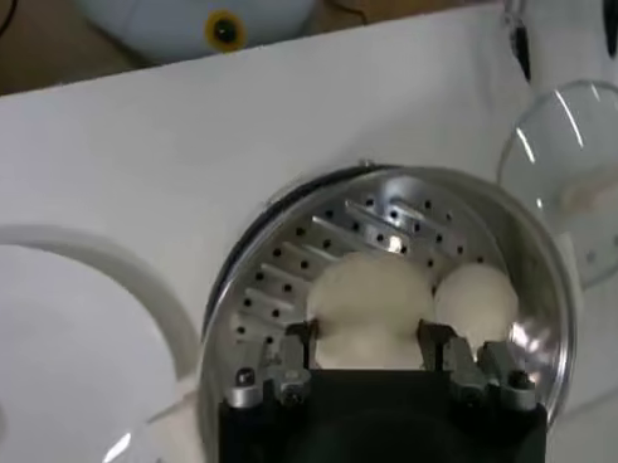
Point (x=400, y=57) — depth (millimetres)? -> ~476 mm
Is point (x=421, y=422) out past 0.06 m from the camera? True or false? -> true
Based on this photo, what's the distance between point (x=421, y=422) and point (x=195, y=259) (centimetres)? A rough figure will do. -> ~37 cm
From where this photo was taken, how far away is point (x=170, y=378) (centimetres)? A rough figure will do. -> ~45 cm
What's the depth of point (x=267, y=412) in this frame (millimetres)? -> ~142 mm
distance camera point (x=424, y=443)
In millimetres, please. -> ~124 mm
